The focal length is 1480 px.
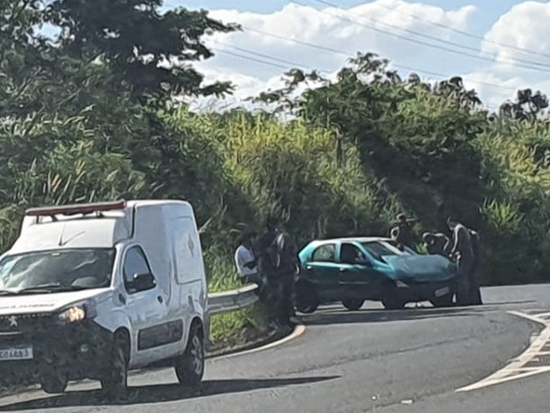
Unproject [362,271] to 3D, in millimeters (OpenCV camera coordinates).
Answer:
(1750, 1287, 29436)

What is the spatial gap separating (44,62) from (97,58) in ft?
6.17

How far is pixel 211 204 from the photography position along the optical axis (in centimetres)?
3763

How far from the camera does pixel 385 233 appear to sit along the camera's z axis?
4399 cm

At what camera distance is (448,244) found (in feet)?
106

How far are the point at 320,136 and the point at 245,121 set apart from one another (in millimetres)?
2723

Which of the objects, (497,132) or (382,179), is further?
(497,132)

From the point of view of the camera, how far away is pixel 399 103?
163 ft

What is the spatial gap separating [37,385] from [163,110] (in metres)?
22.9

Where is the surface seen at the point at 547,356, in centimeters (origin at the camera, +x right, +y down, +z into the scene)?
(326, 179, 1765)

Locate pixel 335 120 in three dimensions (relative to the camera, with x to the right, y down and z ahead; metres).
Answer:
(1.94, -2.73, 46.95)

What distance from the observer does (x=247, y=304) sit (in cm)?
2394

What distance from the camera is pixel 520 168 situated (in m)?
53.3

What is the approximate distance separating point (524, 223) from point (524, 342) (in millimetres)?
30032

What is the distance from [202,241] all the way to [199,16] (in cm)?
772

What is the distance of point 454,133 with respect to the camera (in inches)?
1924

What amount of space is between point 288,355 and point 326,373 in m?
2.84

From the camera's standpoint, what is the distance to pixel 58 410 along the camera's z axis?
14460 mm

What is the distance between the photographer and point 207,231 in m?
34.2

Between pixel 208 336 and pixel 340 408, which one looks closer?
pixel 340 408

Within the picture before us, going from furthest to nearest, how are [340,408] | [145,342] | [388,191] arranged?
[388,191] > [145,342] > [340,408]

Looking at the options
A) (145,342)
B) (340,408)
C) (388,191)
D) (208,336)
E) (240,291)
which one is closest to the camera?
(340,408)

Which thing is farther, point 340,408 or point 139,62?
point 139,62
